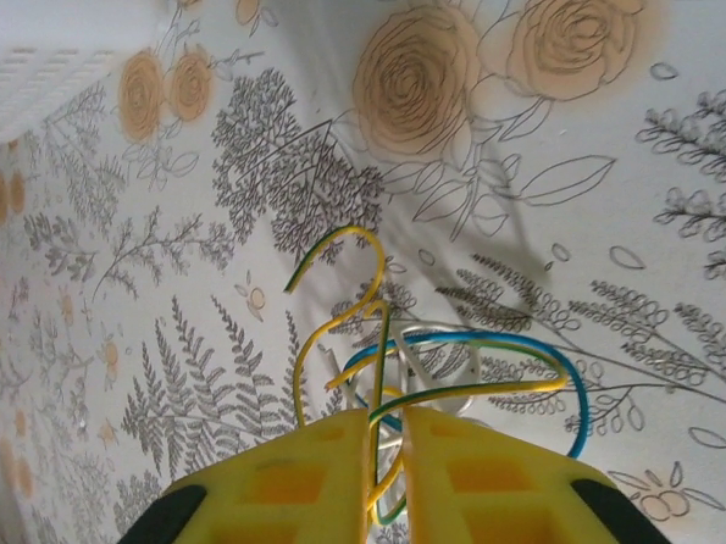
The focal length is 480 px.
Q1. How far left or right of the fingertips is the white basket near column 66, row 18?
A1. left: 10.7cm

Q2. What forward distance along the gripper's axis separates the fingertips from the white basket?
A2. about 10.9cm

Q3. Where does the white basket lie vertically with respect to the gripper's line of approach, according to the wrist camera?
A3. up: 7.5cm

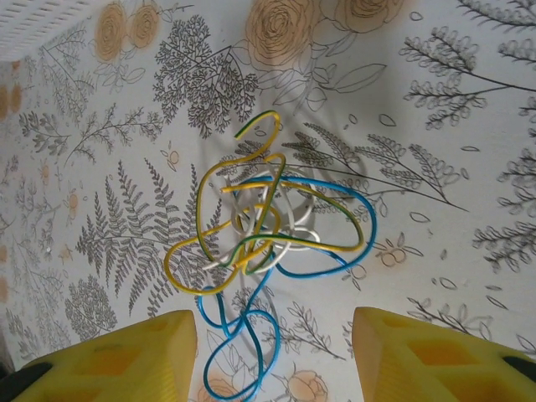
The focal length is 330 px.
Q4. How far left or right of the fingertips is the white basket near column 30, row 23?
A4. left: 16.5cm

Q5. What forward distance along the gripper's axis separates the fingertips from the white basket?
A5. about 18.5cm

Q6. Where does the white basket lie vertically with respect to the gripper's line of approach, according to the wrist camera?
A6. up: 8.8cm

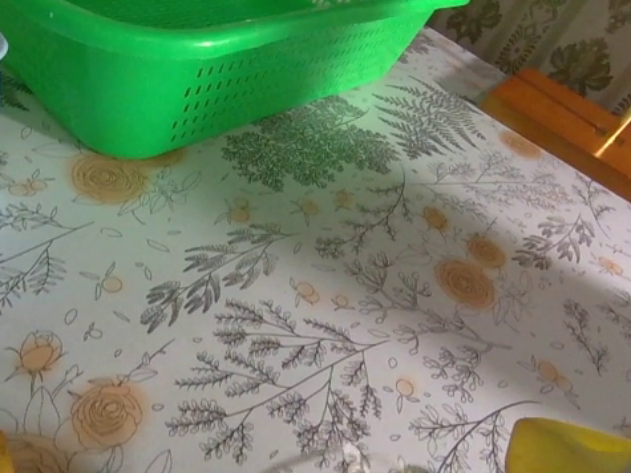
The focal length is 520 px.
Q7. How far left or right of the fingertips is the green basket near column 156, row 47?
A7. left: 4.1cm

Q8. What forward distance along the gripper's axis separates the fingertips from the green basket?
A8. about 16.3cm

Q9. Where does the green basket lie vertically with respect to the gripper's line of approach, according to the wrist camera?
A9. up: 5.8cm

